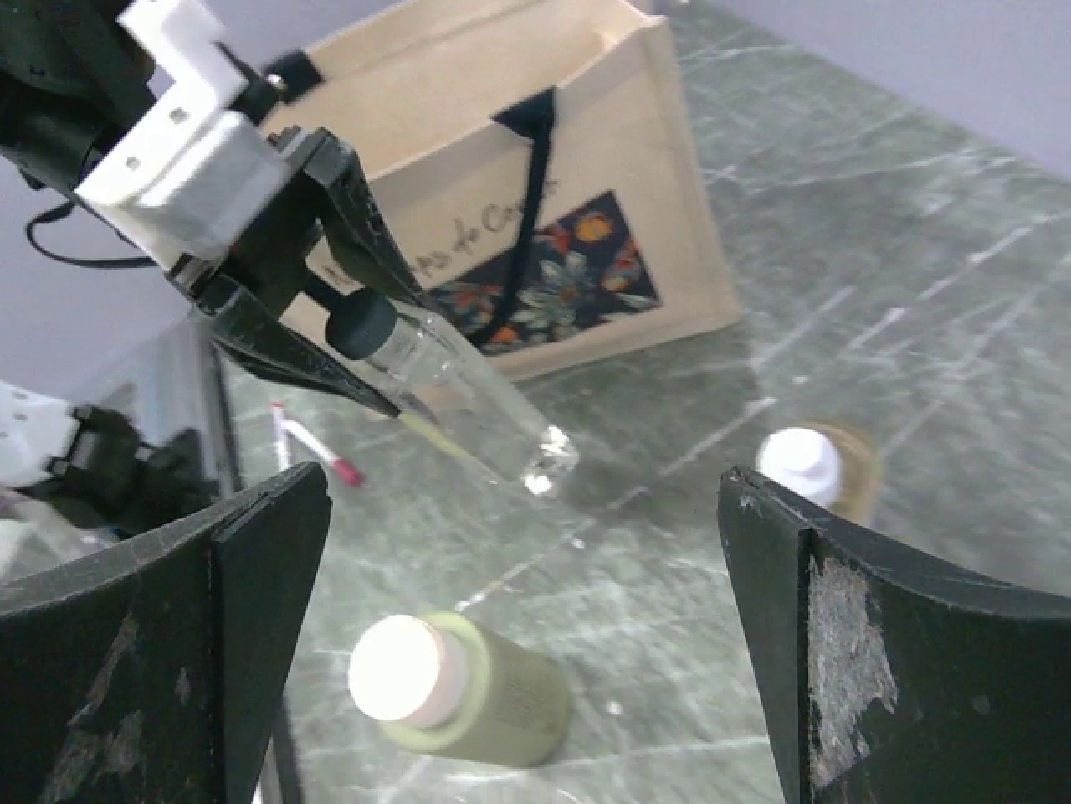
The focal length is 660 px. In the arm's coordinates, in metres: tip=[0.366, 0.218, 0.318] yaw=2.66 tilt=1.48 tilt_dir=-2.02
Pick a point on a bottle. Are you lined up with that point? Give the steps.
Bottle: at (452, 690)
Where the gripper would land if lowered straight down: (734, 695)
Gap right in the picture ≈ -0.113 m
Gap up in the picture ≈ -0.012 m
Picture right, in the arm's axes = (cos(yaw), sin(yaw)) = (cos(2.66), sin(2.66)) = (-0.886, 0.463)
Picture up, in the arm's axes = (-sin(yaw), cos(yaw)) = (-0.463, -0.886)
Move = gap right × picture right + gap up × picture up = -0.113 × (-0.886, 0.463) + (-0.012) × (-0.463, -0.886) = (0.106, -0.042) m
Goal = tip + move = (0.366, 0.218) + (0.106, -0.042) = (0.472, 0.176) m
Length of the move = √(0.106² + (-0.042)²) = 0.114 m
Lined up (within 0.02 m)? 0.114 ≥ 0.02, so no
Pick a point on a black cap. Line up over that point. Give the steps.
Black cap: at (362, 319)
Where the gripper would land if lowered straight down: (734, 695)
Gap right in the picture ≈ -0.118 m
Gap up in the picture ≈ 0.135 m
Picture right, in the arm's axes = (cos(yaw), sin(yaw)) = (cos(2.66), sin(2.66)) = (-0.886, 0.463)
Picture up, in the arm's axes = (-sin(yaw), cos(yaw)) = (-0.463, -0.886)
Move = gap right × picture right + gap up × picture up = -0.118 × (-0.886, 0.463) + 0.135 × (-0.463, -0.886) = (0.042, -0.174) m
Goal = tip + move = (0.366, 0.218) + (0.042, -0.174) = (0.408, 0.044) m
Length of the move = √(0.042² + (-0.174)²) = 0.179 m
Lined up before moving (within 0.02 m)? 0.179 ≥ 0.02, so no
